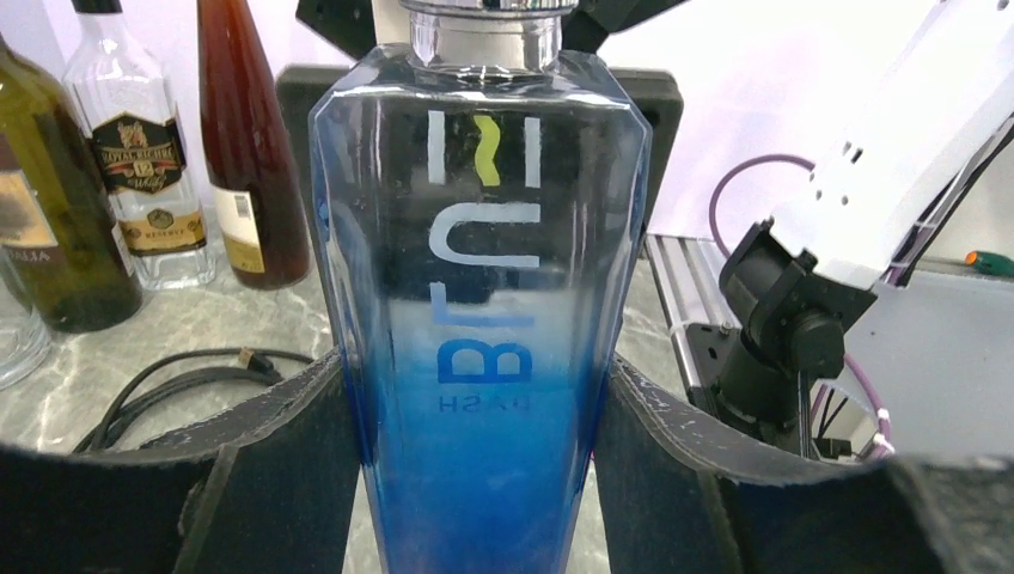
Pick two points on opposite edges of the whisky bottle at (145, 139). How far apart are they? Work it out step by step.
Real size ≈ 6.6 cm
Endpoints: (97, 158), (179, 126)
Size in the image = √((179 − 97)² + (158 − 126)²) = 88 px
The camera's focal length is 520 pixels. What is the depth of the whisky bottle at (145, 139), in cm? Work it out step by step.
Depth = focal length × real size / size in the image = 520 × 6.6 / 88 = 39.0 cm
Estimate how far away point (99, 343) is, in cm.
41.9
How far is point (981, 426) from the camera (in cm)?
43.5
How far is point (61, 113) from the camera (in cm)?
36.6
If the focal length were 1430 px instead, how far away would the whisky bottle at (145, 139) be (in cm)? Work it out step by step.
Depth = focal length × real size / size in the image = 1430 × 6.6 / 88 = 107.2 cm
